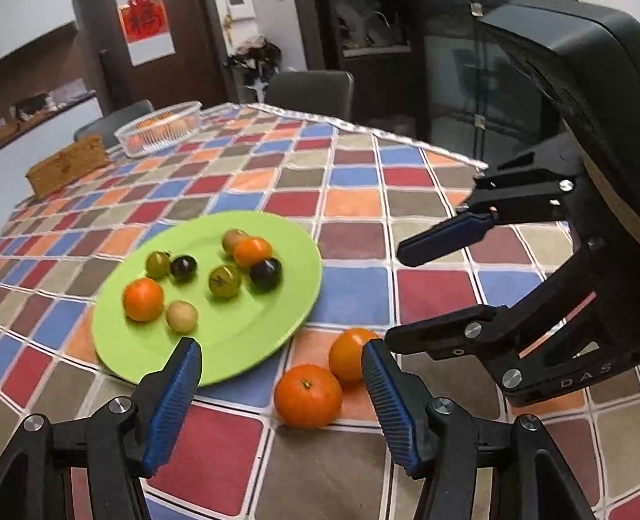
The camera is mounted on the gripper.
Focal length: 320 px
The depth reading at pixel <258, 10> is 1.772 m.
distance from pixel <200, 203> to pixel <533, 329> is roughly 0.430 m
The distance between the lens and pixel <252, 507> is 0.138 m.
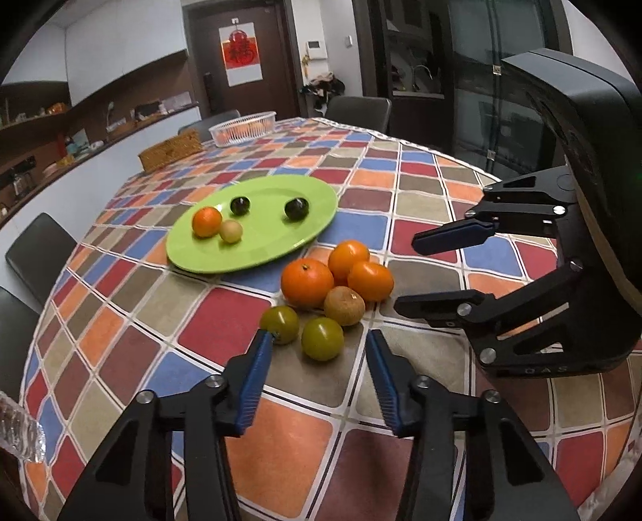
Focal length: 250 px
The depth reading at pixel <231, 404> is 0.070 m.
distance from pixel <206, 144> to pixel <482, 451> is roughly 1.192 m
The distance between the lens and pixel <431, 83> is 2.117 m.
